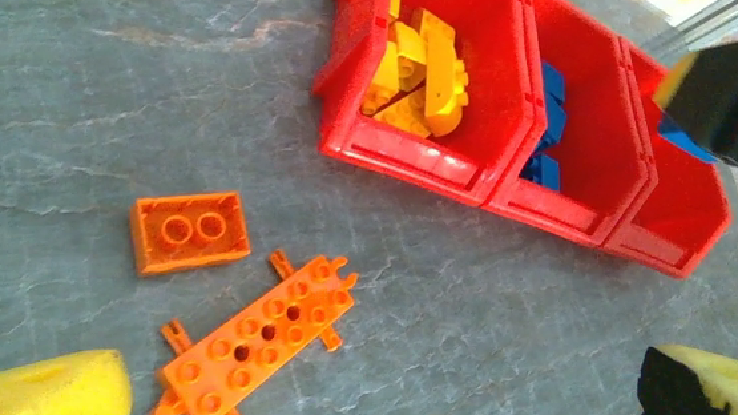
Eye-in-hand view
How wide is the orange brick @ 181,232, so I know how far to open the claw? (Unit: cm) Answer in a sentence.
For the orange brick @ 181,232, the width is 3.3 cm.
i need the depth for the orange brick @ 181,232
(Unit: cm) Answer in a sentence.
From the lens, the orange brick @ 181,232 is about 24.4 cm away.
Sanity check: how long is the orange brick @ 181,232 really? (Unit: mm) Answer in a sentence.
The object referred to as the orange brick @ 181,232 is roughly 50 mm long.
